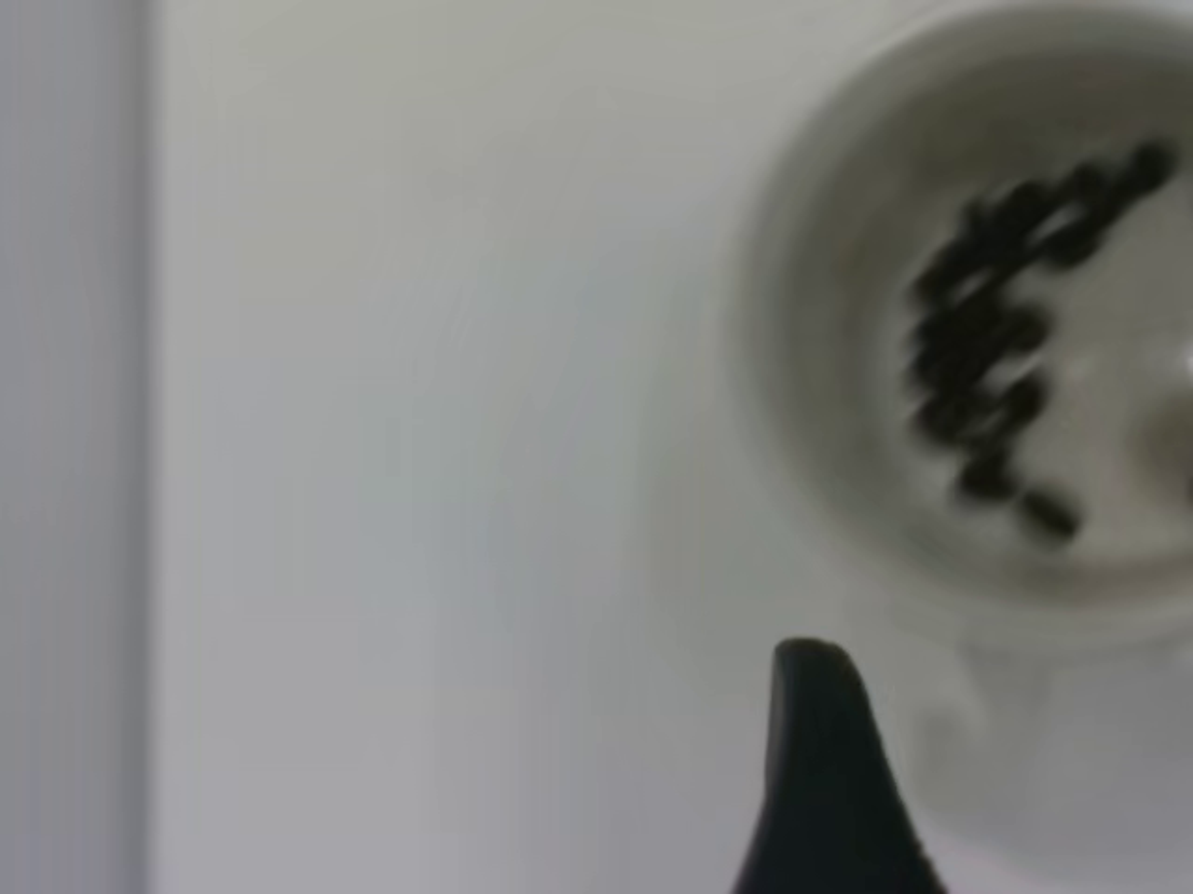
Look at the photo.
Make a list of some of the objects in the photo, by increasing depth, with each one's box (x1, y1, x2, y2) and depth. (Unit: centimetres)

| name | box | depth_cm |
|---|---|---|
| black bean | [1122, 140, 1178, 196] | 22.4 |
| black bean | [1059, 160, 1115, 207] | 23.0 |
| black bean | [1040, 218, 1105, 270] | 23.1 |
| black bean | [1016, 488, 1081, 546] | 23.2 |
| black bean | [1001, 372, 1049, 425] | 23.5 |
| black bean | [1005, 305, 1053, 356] | 23.5 |
| black bean | [990, 181, 1057, 240] | 23.6 |
| black bean | [956, 449, 1020, 503] | 23.8 |
| white bowl | [744, 2, 1193, 650] | 24.4 |
| black bean | [913, 399, 966, 447] | 24.4 |

